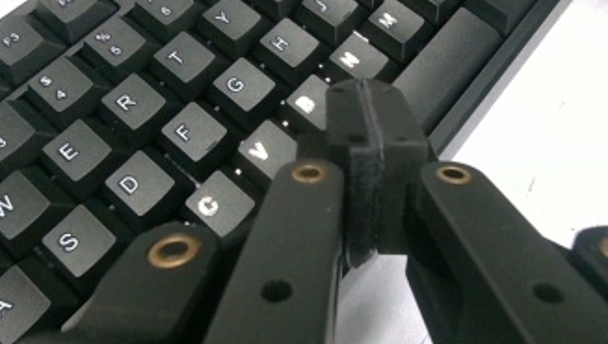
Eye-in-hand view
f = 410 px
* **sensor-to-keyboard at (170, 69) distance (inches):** 5
